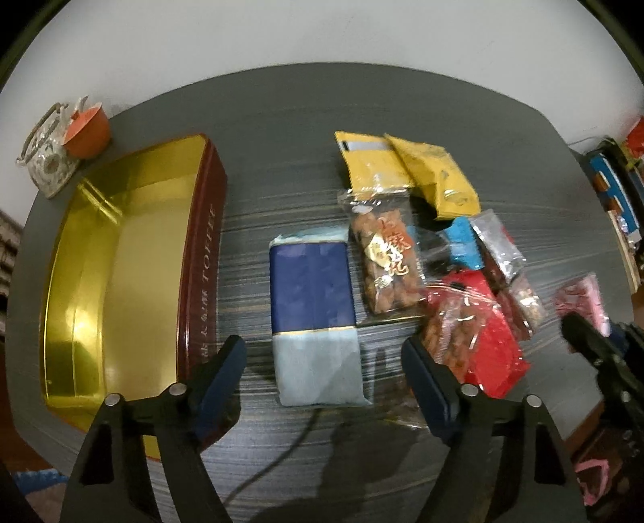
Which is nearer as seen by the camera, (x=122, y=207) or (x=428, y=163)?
(x=428, y=163)

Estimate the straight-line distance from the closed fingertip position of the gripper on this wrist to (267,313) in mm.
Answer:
38

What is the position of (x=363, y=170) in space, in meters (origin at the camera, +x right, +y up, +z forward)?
(0.028, 0.070, 0.159)

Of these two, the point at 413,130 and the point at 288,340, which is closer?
the point at 288,340

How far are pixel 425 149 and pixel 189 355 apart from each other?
0.205 meters

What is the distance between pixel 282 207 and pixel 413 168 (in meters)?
0.099

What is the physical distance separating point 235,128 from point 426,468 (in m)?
0.330

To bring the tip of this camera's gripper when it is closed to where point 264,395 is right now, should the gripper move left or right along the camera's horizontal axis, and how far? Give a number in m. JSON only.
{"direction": "left", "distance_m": 0.033}

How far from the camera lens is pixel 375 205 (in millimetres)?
148

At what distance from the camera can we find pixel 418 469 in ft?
0.357

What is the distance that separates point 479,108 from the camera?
0.805 feet

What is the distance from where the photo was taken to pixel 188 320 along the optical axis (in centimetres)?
10.9

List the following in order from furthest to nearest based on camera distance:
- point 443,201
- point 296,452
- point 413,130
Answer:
point 413,130, point 443,201, point 296,452

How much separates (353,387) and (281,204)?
131 millimetres

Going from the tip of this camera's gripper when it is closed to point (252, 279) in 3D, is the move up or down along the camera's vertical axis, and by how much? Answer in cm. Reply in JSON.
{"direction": "up", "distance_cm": 3.0}

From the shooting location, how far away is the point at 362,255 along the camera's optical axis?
0.482ft

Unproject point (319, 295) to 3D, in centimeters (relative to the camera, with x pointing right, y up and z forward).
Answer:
(-0.1, -1.3, 13.3)

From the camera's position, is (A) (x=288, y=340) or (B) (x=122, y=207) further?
(B) (x=122, y=207)

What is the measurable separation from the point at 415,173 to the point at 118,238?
0.834 feet

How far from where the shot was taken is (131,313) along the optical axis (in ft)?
0.470

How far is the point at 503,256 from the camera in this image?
0.433 ft

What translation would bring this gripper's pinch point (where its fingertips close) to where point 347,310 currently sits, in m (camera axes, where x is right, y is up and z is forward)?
(0.014, 0.014, 0.000)

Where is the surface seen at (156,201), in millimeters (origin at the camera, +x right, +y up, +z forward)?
(-147, 63, 178)

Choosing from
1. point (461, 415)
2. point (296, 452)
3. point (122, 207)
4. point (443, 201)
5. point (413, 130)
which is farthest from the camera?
point (413, 130)

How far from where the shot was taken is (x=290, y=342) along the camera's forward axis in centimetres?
12.3

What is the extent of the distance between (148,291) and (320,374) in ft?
0.447

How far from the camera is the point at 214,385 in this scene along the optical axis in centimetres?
7.3
